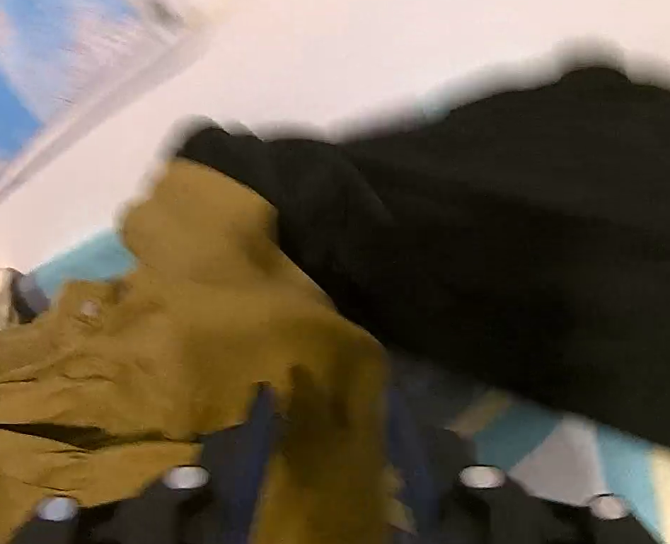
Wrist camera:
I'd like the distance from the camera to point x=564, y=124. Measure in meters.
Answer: Looks like 0.168 m.
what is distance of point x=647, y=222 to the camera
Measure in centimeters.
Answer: It's 12.4 cm away.
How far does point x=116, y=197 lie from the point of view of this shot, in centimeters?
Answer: It's 30.4 cm away.
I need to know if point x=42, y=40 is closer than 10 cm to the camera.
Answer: nope
